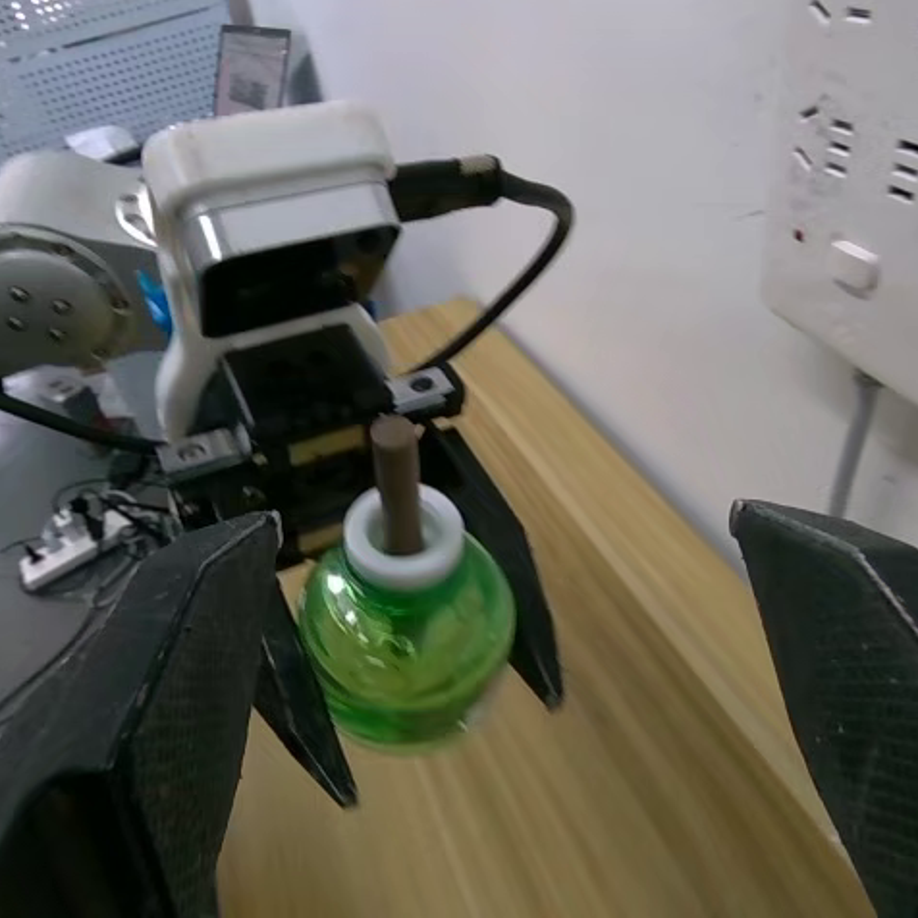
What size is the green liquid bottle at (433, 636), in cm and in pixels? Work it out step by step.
True size ≈ 3.7 cm
Edges: (317, 567), (498, 675)
Size in the image = √((498 − 317)² + (675 − 567)²) = 211 px
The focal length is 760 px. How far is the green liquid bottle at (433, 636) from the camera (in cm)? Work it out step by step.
Distance = focal length × true size ÷ size in the image = 760 × 3.7 ÷ 211 = 13.3 cm
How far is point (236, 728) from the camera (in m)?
0.09
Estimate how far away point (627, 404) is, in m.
0.44
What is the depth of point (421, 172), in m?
0.17
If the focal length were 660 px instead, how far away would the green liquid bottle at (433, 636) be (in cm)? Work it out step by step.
Distance = focal length × true size ÷ size in the image = 660 × 3.7 ÷ 211 = 11.6 cm
